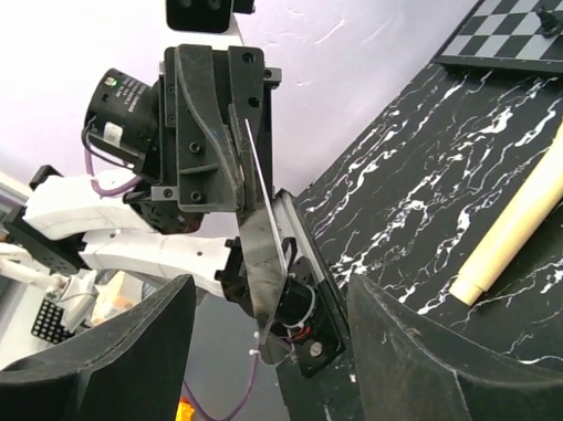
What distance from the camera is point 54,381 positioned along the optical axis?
56mm

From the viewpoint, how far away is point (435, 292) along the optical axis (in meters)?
0.471

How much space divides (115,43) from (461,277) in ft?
1.883

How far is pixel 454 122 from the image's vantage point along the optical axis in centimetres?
60.1

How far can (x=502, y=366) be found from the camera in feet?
0.237

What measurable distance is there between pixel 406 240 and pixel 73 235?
16.51 inches

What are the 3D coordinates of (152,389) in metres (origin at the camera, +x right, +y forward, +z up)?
(-0.029, 0.094, -0.040)

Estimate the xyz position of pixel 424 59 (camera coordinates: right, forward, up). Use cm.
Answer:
(25.1, 77.3, 26.6)

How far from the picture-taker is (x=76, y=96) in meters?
0.677

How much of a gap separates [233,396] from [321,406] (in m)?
0.186

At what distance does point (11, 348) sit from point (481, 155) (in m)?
2.723

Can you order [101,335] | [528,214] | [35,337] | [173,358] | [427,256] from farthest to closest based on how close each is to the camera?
[35,337], [427,256], [528,214], [173,358], [101,335]

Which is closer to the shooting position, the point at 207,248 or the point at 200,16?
the point at 200,16

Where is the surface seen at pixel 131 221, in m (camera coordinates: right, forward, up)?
(-0.157, 0.450, -0.012)

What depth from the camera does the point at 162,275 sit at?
55.3 centimetres

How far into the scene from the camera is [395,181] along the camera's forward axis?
62.5 centimetres

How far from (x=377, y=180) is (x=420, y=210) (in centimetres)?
11.7

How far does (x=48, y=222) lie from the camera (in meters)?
0.496

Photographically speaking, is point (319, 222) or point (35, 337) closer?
point (319, 222)

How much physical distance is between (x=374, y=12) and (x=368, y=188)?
11.64 inches

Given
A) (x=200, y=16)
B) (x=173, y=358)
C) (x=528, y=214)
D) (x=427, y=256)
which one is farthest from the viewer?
(x=427, y=256)

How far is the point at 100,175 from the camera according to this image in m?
0.469

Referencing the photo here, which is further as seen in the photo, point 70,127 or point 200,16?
point 70,127
